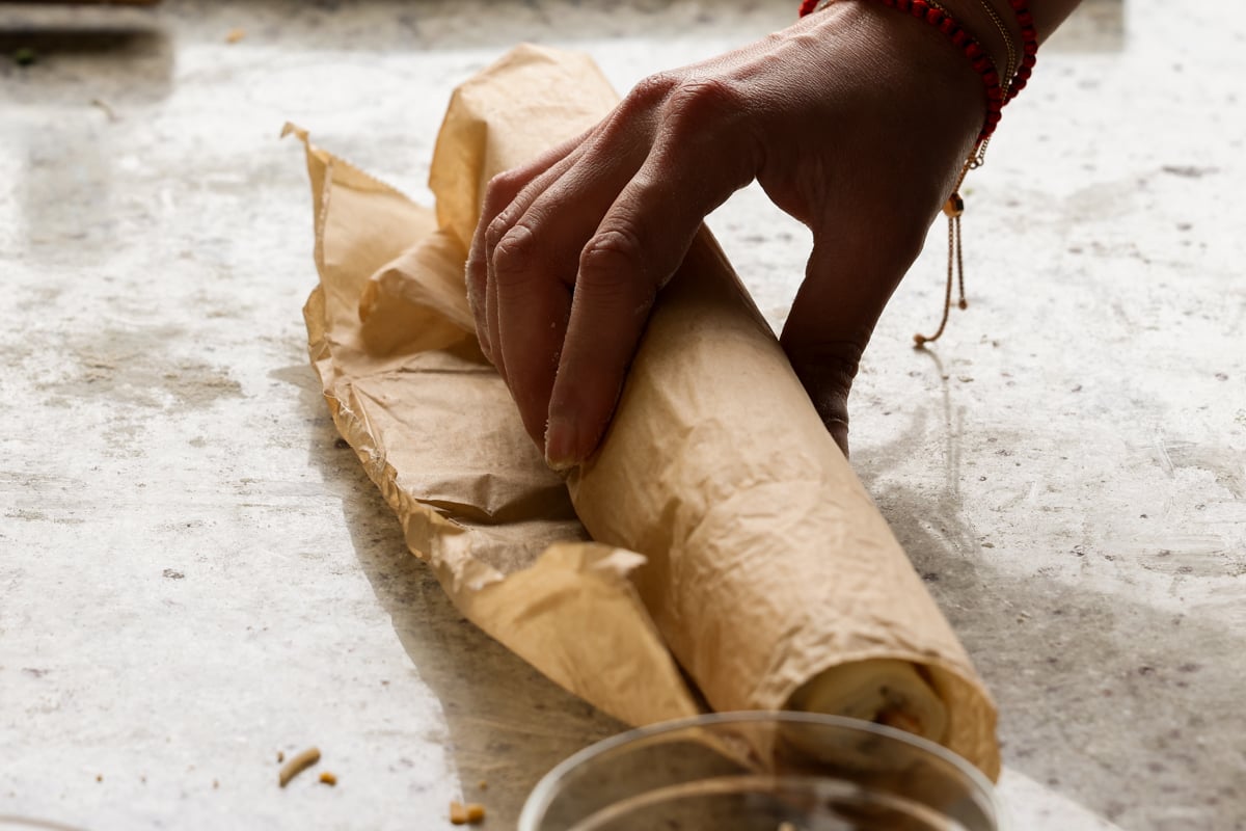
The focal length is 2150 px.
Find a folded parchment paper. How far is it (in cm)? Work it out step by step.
Pixel: (656, 485)
Edges: (293, 131), (996, 774)
Size in pixels = √((996 - 293)² + (774 - 131)²) = 953 px
Physical size ≈ 25.0 cm
Distance = focal length × physical size / size in pixels = 2150 × 25.0 / 953 = 56.4 cm
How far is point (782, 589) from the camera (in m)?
0.509
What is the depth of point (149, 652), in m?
0.569
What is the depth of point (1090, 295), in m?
0.771
